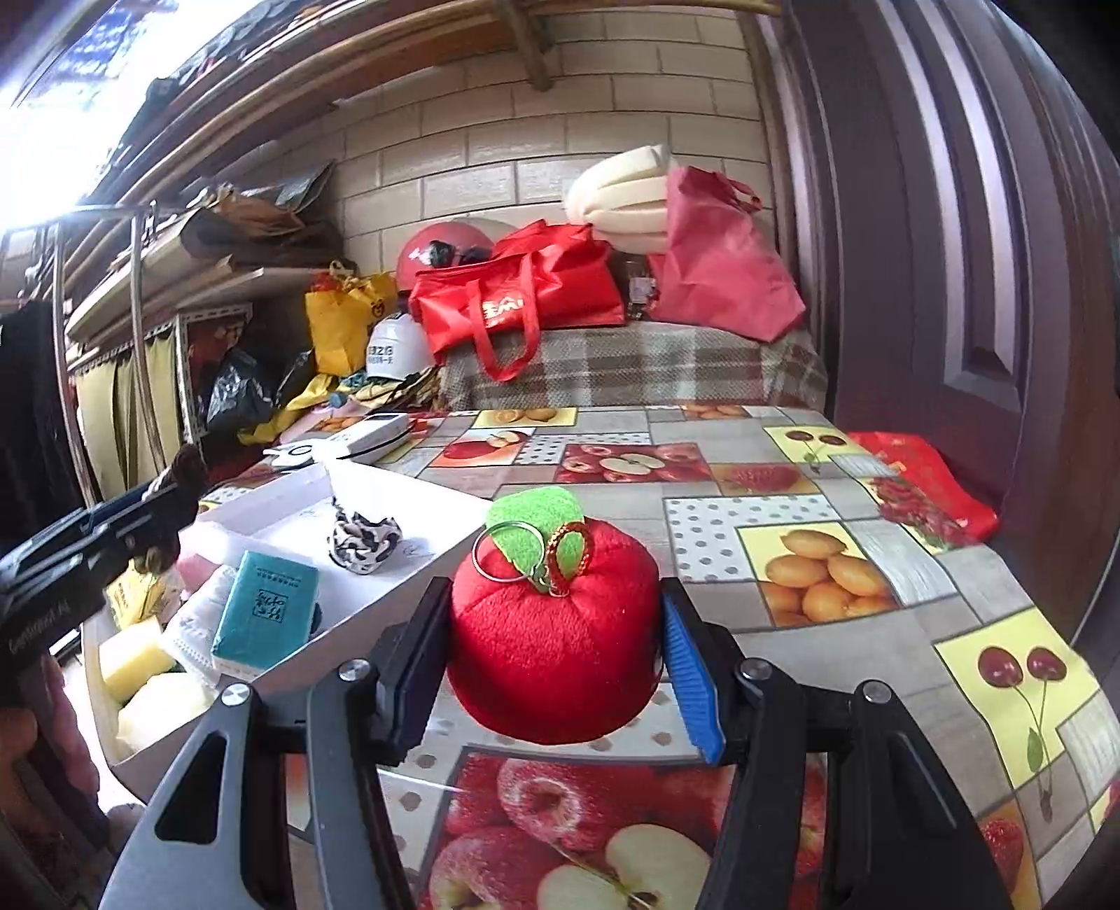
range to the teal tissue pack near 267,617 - 18.1 cm
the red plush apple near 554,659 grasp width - 5.3 cm
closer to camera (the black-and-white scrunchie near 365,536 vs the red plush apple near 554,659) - the red plush apple
